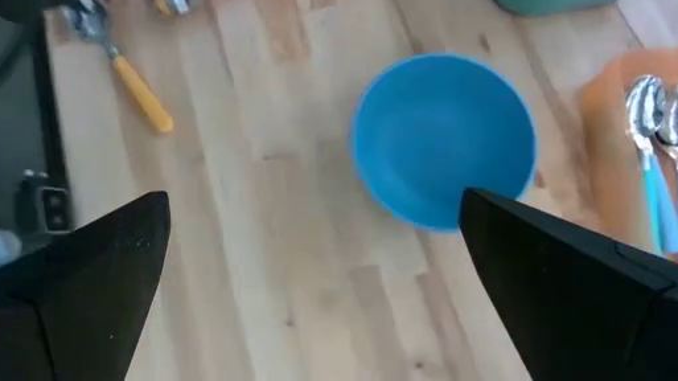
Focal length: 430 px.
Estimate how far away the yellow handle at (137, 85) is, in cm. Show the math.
Physical span ≈ 10.0 cm
Endpoints: (116, 56), (170, 132)
Span in pixels = sqrt((170 - 116)^2 + (132 - 56)^2) = 93 px
Depth = focal length * physical span / span in pixels = 430 * 10.0 / 93 = 46.2 cm
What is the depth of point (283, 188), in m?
0.42
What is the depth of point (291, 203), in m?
0.42
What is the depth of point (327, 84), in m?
0.44
